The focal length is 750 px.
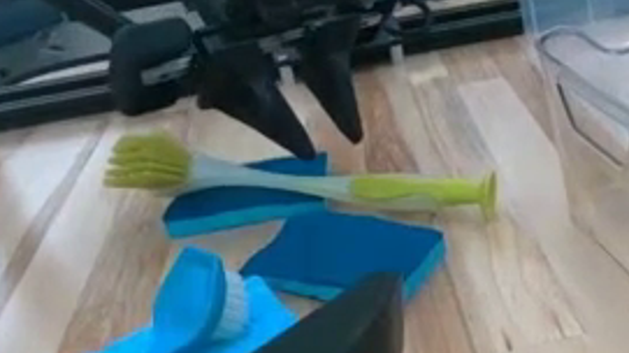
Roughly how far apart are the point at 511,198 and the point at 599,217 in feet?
0.248

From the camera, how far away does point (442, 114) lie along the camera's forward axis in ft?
1.907

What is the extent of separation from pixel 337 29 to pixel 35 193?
284 millimetres

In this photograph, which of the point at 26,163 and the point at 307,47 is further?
the point at 26,163

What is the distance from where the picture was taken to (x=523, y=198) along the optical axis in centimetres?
45.4

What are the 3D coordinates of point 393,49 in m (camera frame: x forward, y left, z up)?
(0.705, -0.076, 0.119)

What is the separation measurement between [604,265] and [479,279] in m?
0.067

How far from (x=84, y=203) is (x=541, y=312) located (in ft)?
1.213

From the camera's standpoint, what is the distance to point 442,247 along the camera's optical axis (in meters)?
0.422

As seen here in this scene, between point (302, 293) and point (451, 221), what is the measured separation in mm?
100

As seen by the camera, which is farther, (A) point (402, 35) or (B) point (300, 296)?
(A) point (402, 35)

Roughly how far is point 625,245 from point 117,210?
0.364 metres

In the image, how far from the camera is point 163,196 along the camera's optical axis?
1.902ft

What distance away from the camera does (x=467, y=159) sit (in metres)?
0.512

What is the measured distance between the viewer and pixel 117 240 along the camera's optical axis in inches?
21.30

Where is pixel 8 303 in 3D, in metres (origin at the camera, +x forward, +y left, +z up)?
(0.504, 0.179, -0.076)

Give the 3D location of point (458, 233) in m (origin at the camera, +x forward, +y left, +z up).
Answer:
(0.435, -0.085, -0.033)

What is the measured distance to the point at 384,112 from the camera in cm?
60.8

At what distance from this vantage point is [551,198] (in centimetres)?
44.6

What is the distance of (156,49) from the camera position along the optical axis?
1.586 ft
